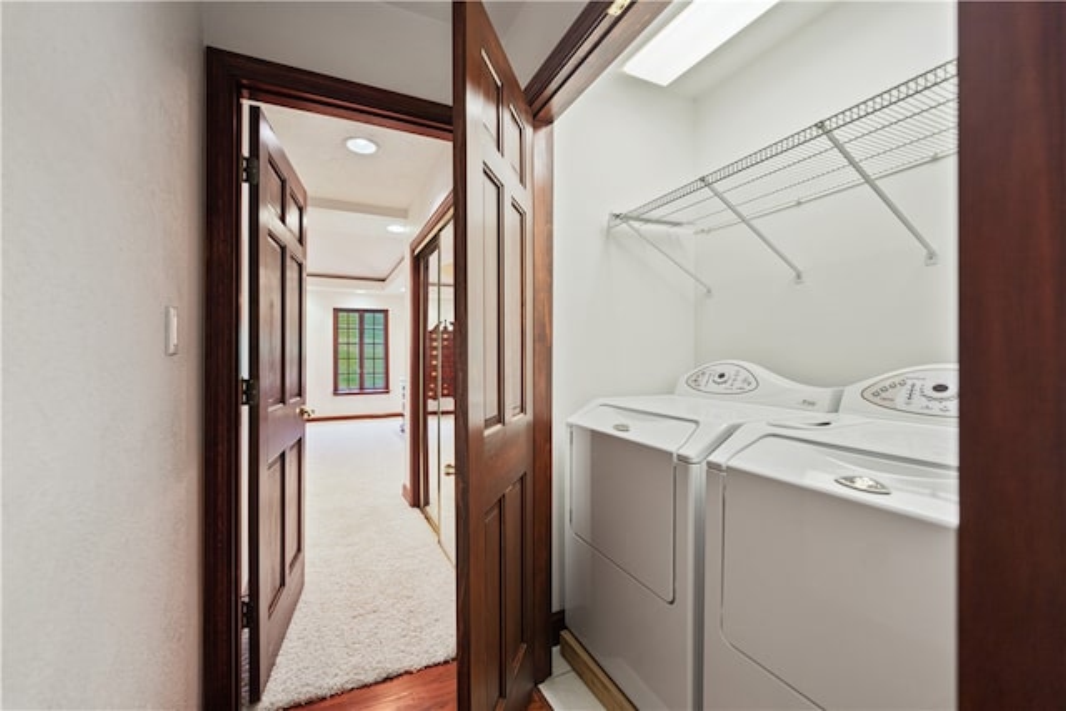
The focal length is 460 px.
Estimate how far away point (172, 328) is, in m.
1.20
